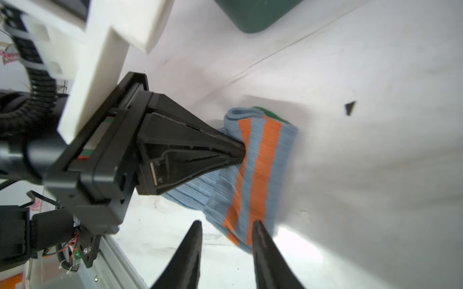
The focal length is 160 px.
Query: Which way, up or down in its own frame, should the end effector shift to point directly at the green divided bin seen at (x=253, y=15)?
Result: up
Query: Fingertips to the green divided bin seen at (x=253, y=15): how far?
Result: approx. 5.8 inches
